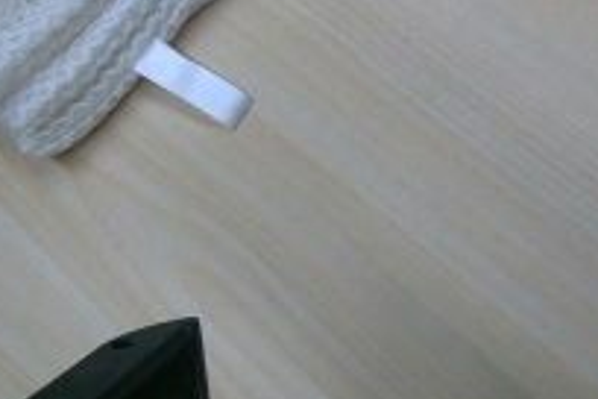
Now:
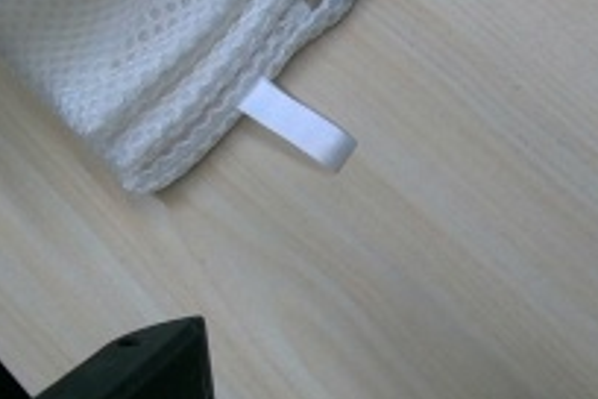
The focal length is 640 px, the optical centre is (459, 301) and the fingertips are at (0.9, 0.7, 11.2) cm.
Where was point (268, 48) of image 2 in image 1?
[160, 9]
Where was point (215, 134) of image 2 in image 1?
[112, 97]
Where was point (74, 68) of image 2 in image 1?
out of view
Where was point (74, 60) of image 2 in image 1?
out of view
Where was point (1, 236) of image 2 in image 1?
out of view
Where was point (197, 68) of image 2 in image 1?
[89, 30]
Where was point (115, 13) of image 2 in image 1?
out of view
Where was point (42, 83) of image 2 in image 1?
out of view
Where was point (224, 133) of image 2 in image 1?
[122, 95]
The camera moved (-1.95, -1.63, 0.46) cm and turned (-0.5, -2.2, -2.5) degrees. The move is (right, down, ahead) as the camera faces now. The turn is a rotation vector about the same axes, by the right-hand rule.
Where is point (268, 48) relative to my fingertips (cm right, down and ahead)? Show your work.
In image 1: (160, 9)
Lens distortion: small
Corrected for the turn = (160, 9) rotated by (0.5, 2.2, 2.5) degrees = (201, -5)
Shift in x = 201 - 268 = -67 px
Pixels from centre = 201 - 459 = -258 px
Depth = (focal length × move right - pixels from centre × move ahead) / shift = (640 × (-1.95) - (-258) × 0.46) / (-67) = (-1248 - (-118.68)) / (-67) = -1129.32 / (-67) = 16.9 cm
Right of the camera = (x - centre x) × depth / focal length = (268 - 459) × 16.9 / 640 = -5.0 cm
Down from the camera = (y - centre y) × depth / focal length = (48 - 301) × 16.9 / 640 = -6.7 cm
From the fingertips = (right, down, depth) - fingertips = (-5.0, -6.7, 16.9) - (0.9, 0.7, 11.2) = (-5.9, -7.4, 5.7) cm
Between the fingers? no
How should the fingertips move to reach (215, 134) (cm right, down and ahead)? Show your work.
In image 1: (112, 97)
Lens distortion: small
Corrected for the turn = (112, 97) rotated by (0.5, 2.2, 2.5) degrees = (151, 81)
Shift in x = 151 - 215 = -64 px
Pixels from centre = 151 - 459 = -308 px
Depth = (focal length × move right - pixels from centre × move ahead) / shift = (640 × (-1.95) - (-308) × 0.46) / (-64) = (-1248 - (-141.68)) / (-64) = -1106.32 / (-64) = 17.3 cm
Right of the camera = (x - centre x) × depth / focal length = (215 - 459) × 17.3 / 640 = -6.6 cm
Down from the camera = (y - centre y) × depth / focal length = (134 - 301) × 17.3 / 640 = -4.5 cm
From the fingertips = (right, down, depth) - fingertips = (-6.6, -4.5, 17.3) - (0.9, 0.7, 11.2) = (-7.5, -5.2, 6.1) cm
Between the fingers? no
